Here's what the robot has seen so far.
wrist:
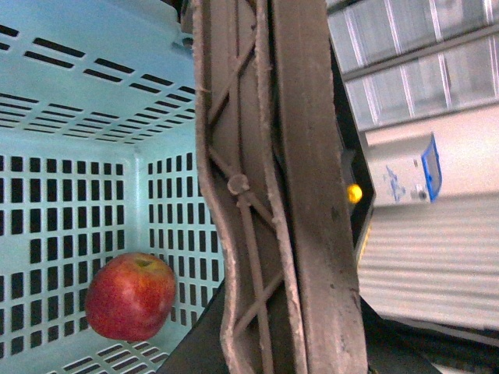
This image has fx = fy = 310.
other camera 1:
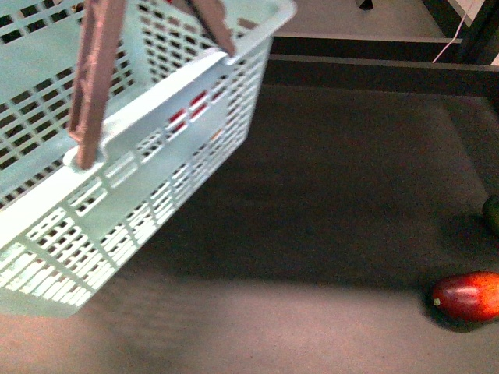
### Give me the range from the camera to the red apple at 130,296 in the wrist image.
About 11.0 in from the camera.

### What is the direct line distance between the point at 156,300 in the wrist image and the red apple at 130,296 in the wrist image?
Around 0.9 in.

